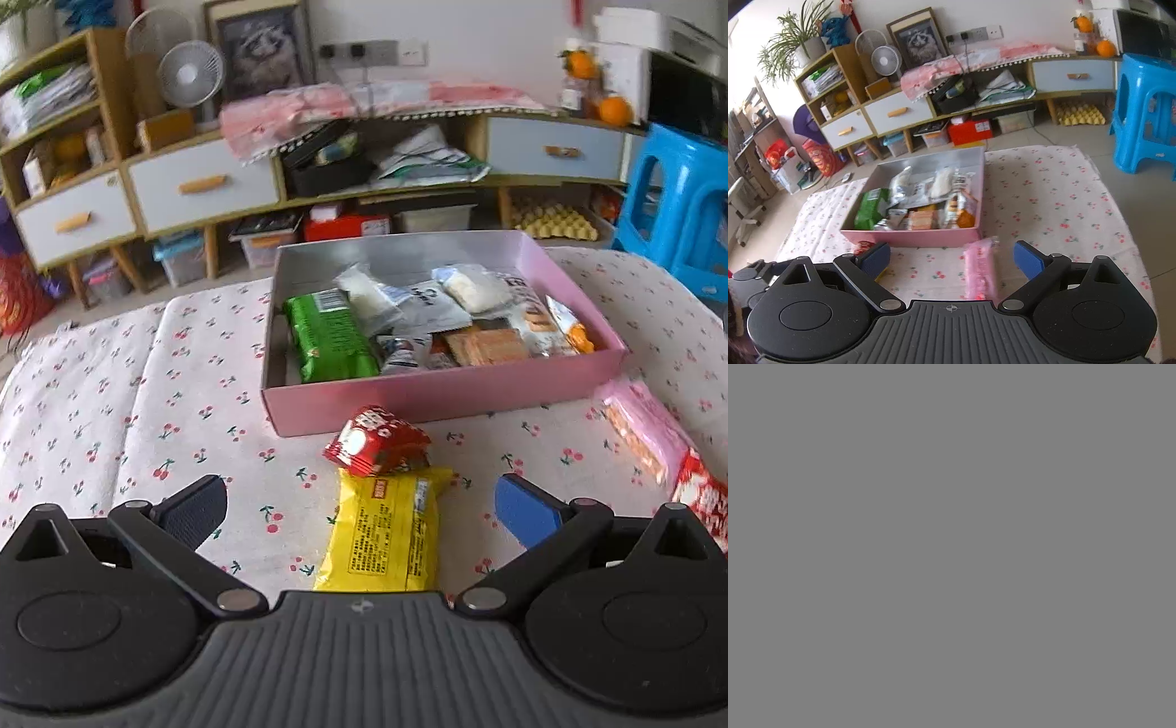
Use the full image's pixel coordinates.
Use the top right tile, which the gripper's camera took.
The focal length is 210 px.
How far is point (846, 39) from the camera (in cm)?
89.2
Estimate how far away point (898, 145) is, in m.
1.24
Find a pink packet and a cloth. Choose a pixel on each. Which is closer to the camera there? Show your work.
Pink packet: at (979, 269), depth ≈ 23.9 cm
Cloth: at (1049, 196), depth ≈ 31.6 cm
Compare the depths: 23.9 < 31.6
Answer: pink packet
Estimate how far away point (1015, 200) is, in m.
0.33
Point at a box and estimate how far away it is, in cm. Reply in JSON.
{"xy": [912, 238], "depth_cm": 30.1}
